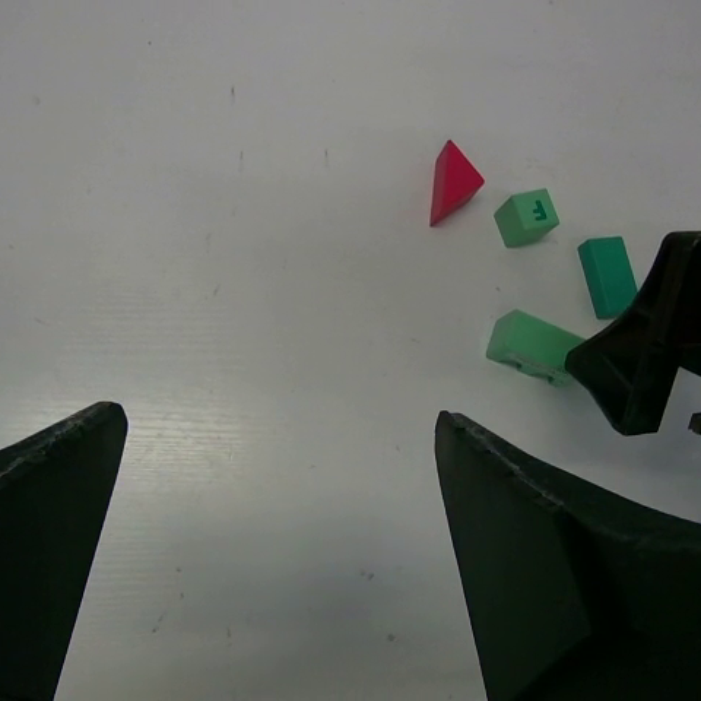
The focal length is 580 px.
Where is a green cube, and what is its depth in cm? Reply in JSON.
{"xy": [525, 218], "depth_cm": 40.4}
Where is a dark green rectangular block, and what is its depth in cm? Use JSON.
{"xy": [606, 263], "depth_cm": 42.2}
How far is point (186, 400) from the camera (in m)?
0.37
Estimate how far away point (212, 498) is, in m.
0.36
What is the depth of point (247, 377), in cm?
38.2
